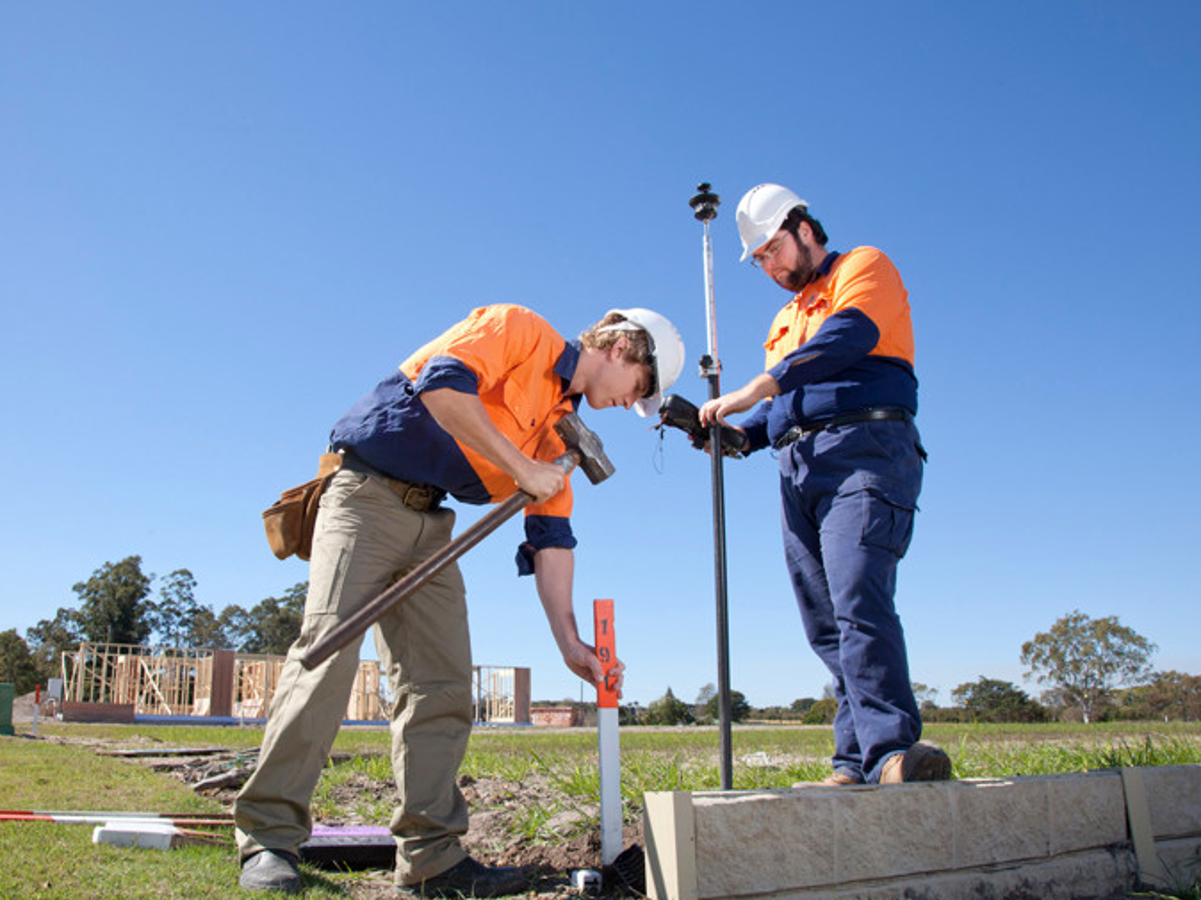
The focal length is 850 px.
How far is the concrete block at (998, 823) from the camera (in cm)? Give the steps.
Edge pixels: (933, 835), (1049, 835)
Real size ≈ 34.6 cm
Apparent size = 1049 - 933 = 116 px
Depth = focal length × real size / apparent size = 850 × 34.6 / 116 = 253.5 cm
